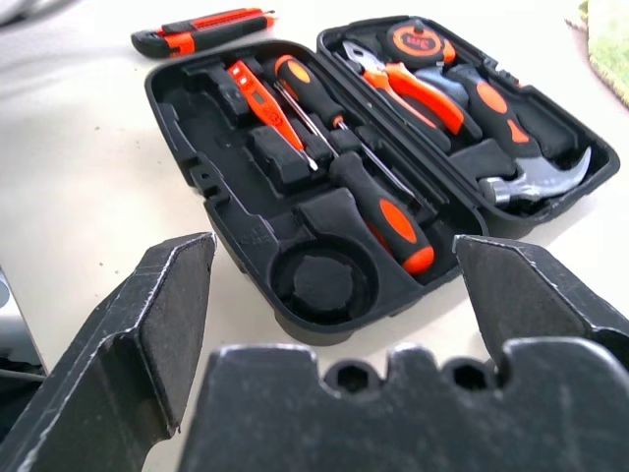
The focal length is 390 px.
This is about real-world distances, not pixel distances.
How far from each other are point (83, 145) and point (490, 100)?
0.306 metres

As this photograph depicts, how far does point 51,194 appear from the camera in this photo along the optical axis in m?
0.241

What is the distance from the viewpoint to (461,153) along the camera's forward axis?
271 mm

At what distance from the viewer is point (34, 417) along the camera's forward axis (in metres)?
0.049

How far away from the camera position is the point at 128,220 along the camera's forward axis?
9.11 inches

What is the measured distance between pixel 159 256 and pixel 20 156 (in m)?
0.250

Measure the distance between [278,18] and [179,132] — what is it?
201 mm

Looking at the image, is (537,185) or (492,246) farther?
(537,185)

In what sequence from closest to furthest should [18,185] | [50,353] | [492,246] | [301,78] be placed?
[492,246], [50,353], [18,185], [301,78]

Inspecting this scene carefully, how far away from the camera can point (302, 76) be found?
0.985 feet

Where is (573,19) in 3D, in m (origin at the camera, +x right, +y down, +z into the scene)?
(0.309, -0.255, 0.453)

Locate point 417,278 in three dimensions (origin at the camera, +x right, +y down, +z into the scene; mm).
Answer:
(60, 24, 217)

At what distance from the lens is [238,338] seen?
197mm

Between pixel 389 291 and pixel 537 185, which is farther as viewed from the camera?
pixel 537 185

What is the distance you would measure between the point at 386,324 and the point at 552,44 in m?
0.397

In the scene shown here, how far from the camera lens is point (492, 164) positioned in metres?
0.269

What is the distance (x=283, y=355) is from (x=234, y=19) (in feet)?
1.260

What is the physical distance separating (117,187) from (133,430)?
216 millimetres

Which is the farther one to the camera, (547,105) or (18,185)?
(547,105)

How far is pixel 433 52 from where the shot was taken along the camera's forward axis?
342 mm

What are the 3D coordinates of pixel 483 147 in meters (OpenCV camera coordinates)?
(0.124, -0.063, 0.278)

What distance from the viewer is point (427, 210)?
0.250 meters

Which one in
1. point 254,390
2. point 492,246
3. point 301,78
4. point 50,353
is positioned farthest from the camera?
point 301,78
